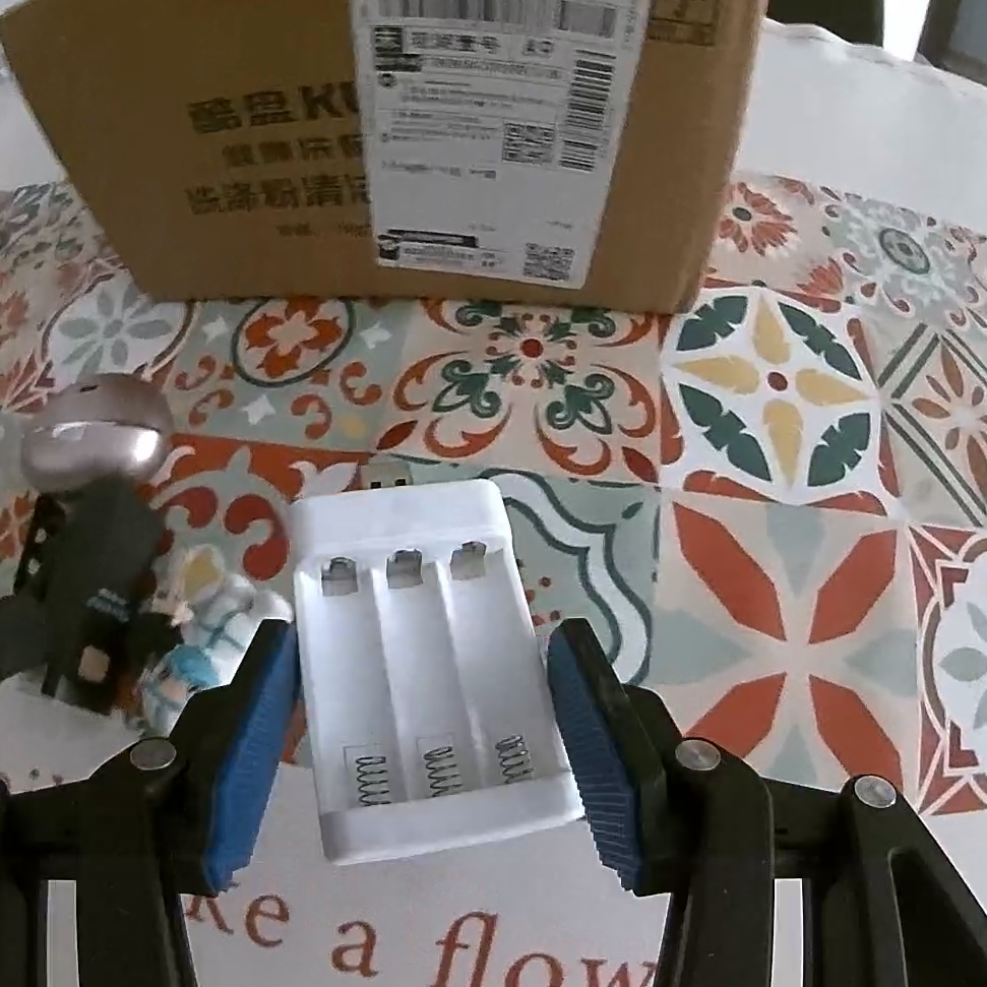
1. Depth of the patterned cloth @ (897, 510) from the viewer in cm?
In this image, the depth of the patterned cloth @ (897, 510) is roughly 16.9 cm.
2. width of the white USB battery charger @ (433, 735) in cm?
Width-wise, the white USB battery charger @ (433, 735) comes in at 4.5 cm.
3. How far off is the cardboard box @ (185, 65) from whoever took this picture in cm?
The camera depth at the cardboard box @ (185, 65) is 14.9 cm.
4. I want to know how far the white USB battery charger @ (433, 735) is from the camera. (in cm)
Looking through the camera, the white USB battery charger @ (433, 735) is about 10.7 cm away.
